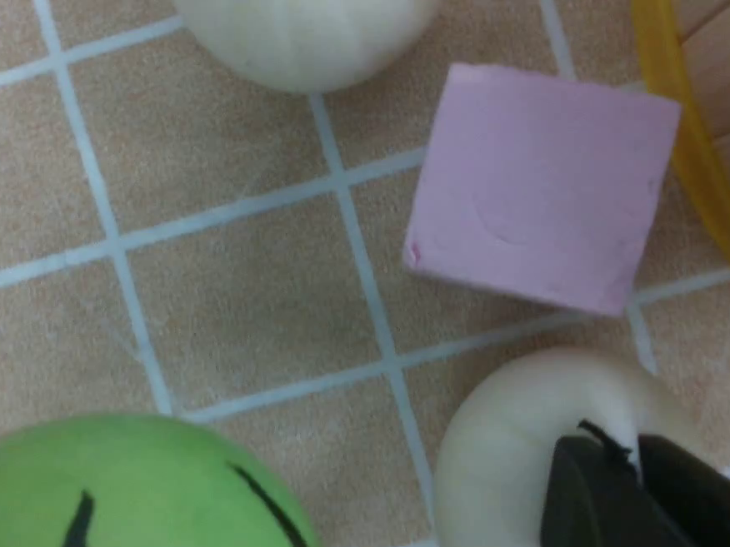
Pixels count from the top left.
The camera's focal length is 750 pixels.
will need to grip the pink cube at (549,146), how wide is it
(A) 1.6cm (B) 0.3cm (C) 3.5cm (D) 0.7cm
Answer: C
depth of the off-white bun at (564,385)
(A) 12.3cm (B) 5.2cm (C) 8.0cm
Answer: A
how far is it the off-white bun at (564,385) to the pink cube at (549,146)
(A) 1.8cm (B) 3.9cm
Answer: B
